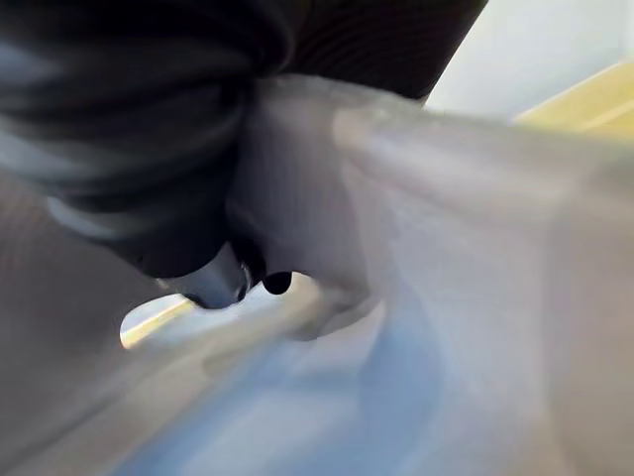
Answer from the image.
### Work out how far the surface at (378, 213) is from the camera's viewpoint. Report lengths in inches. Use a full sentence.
The surface at (378, 213) has a depth from the camera of 3.6 in.

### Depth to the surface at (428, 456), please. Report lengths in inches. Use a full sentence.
Along the camera's viewing axis, the surface at (428, 456) is 3.8 in out.

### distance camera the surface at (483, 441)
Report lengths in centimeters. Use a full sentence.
Looking through the camera, the surface at (483, 441) is about 9.7 cm away.

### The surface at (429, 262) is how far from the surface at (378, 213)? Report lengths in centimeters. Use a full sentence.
A straight line from the surface at (378, 213) to the surface at (429, 262) would be 2.2 cm long.

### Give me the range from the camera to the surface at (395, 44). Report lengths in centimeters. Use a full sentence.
From the lens, the surface at (395, 44) is about 6.4 cm away.

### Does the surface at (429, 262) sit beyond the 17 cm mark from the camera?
no

